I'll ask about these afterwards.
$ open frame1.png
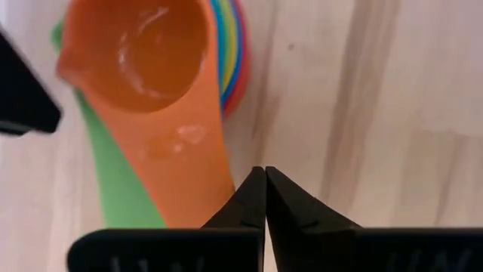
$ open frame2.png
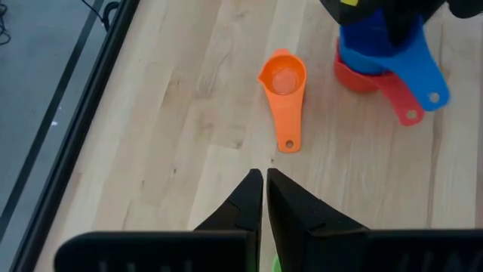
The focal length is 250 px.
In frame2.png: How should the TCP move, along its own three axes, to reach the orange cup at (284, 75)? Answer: 4.7 cm to the right, 2.0 cm up, 26.5 cm forward
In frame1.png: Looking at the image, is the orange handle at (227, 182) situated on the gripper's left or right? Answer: Left
